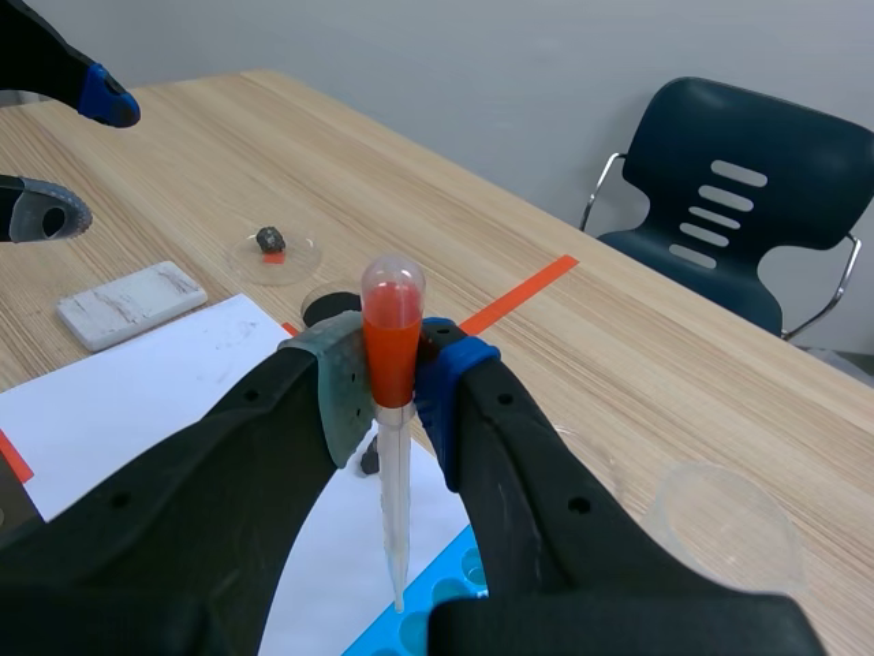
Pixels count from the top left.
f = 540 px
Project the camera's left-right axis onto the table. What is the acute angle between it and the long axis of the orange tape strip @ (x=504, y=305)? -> ~48°.
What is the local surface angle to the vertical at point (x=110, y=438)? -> ~90°.
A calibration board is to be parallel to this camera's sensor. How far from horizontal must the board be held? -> ~48°.
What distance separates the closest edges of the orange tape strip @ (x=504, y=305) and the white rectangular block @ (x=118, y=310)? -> ~23 cm.
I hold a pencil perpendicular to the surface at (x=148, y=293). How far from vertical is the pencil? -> ~0°.
